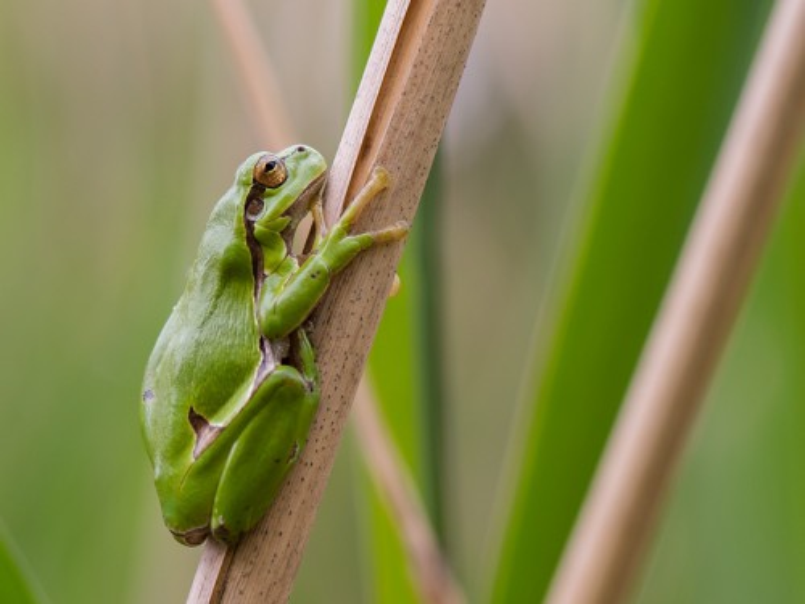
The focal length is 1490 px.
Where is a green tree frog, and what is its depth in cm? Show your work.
Location: (247, 348)
Edge pixels: (189, 545), (305, 148)
Span in pixels = sqrt((305 - 189)^2 + (545 - 148)^2) = 414 px
Real span: about 3.9 cm
Depth = focal length * real span / span in pixels = 1490 * 3.9 / 414 = 14.0 cm
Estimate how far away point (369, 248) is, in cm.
12.6
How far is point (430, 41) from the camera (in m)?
0.12
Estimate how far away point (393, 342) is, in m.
0.14
